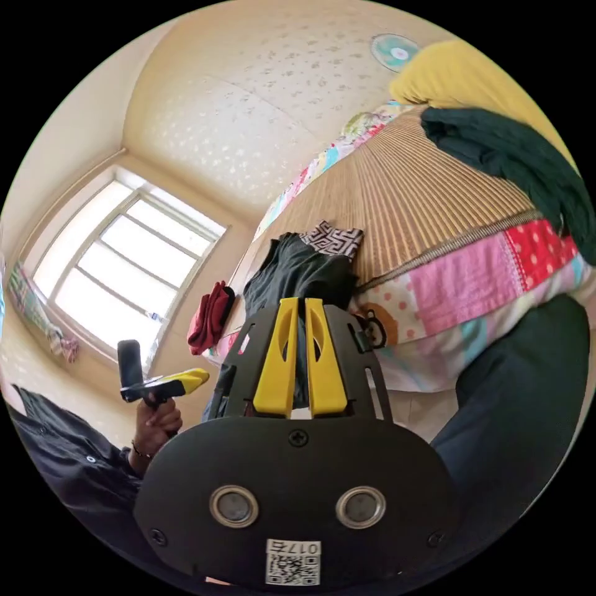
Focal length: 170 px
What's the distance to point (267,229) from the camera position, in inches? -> 44.3 in
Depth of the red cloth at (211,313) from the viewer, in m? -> 0.764 m
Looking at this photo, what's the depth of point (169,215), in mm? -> 1703 mm
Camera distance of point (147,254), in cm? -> 147.0 cm
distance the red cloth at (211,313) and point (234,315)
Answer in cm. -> 15.5 cm
